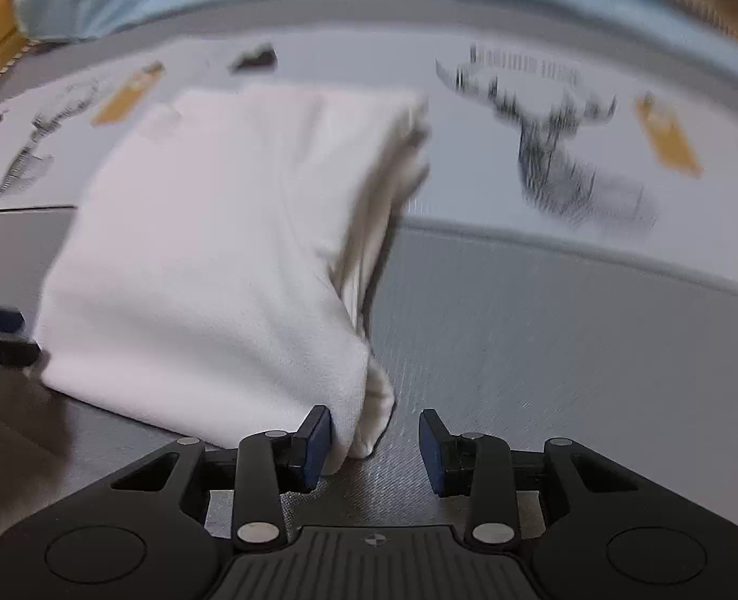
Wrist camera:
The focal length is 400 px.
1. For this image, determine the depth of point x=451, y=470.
~0.089 metres
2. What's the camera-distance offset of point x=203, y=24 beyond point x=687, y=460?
~0.322 metres
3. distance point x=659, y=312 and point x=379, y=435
~0.202 metres
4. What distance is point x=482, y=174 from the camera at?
~0.279 metres
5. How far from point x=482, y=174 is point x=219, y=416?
~0.239 metres
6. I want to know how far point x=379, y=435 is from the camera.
~0.189 metres
